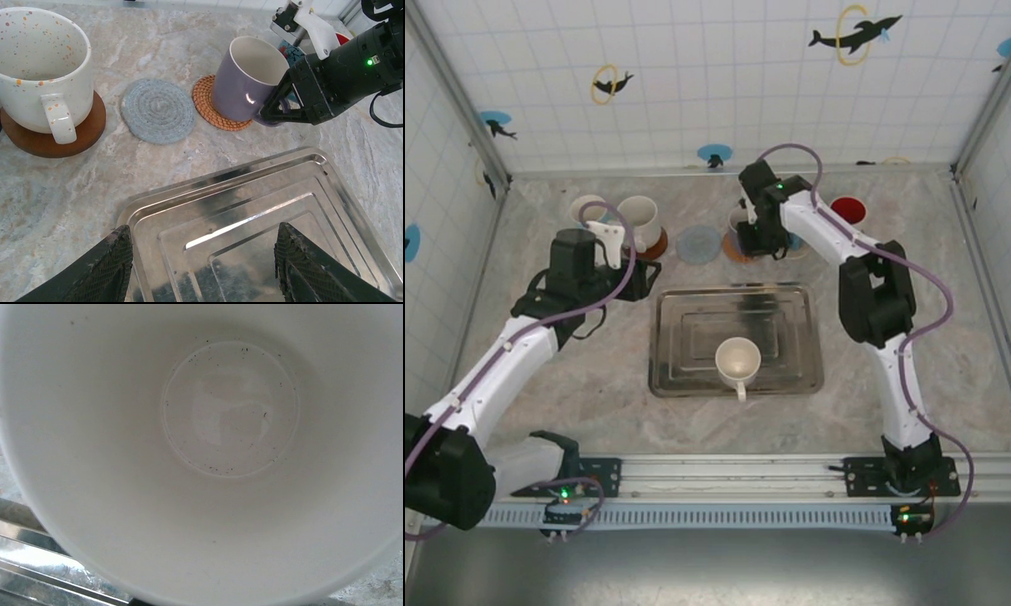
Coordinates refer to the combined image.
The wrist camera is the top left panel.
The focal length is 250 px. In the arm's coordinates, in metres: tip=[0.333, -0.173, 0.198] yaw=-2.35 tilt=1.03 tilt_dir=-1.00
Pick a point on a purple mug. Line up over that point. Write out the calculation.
Purple mug: at (242, 82)
Spot straight below the gripper: (141, 270)
Gap right in the image ≈ 0.088 m
Gap up in the image ≈ 0.203 m
Image right, in the arm's axes = (cos(yaw), sin(yaw)) = (cos(-2.35), sin(-2.35)) = (-0.703, -0.711)
Image up, in the arm's axes = (-sin(yaw), cos(yaw)) = (0.711, -0.703)
Move = gap right × image right + gap up × image up = 0.088 × (-0.703, -0.711) + 0.203 × (0.711, -0.703) = (0.082, -0.205) m
New position = tip + move = (0.333, -0.173) + (0.082, -0.205) = (0.415, -0.378) m
Length of the move = √(0.082² + (-0.205)²) = 0.221 m
Already lined up (within 0.02 m)? 0.221 ≥ 0.02, so no
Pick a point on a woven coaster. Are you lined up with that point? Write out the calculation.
Woven coaster: at (205, 104)
Spot straight below the gripper: (141, 270)
Gap right in the image ≈ 0.069 m
Gap up in the image ≈ 0.231 m
Image right, in the arm's axes = (cos(yaw), sin(yaw)) = (cos(-2.35), sin(-2.35)) = (-0.703, -0.711)
Image up, in the arm's axes = (-sin(yaw), cos(yaw)) = (0.711, -0.703)
Move = gap right × image right + gap up × image up = 0.069 × (-0.703, -0.711) + 0.231 × (0.711, -0.703) = (0.116, -0.211) m
New position = tip + move = (0.333, -0.173) + (0.116, -0.211) = (0.449, -0.384) m
Length of the move = √(0.116² + (-0.211)²) = 0.241 m
Lined up (within 0.02 m)? 0.241 ≥ 0.02, so no
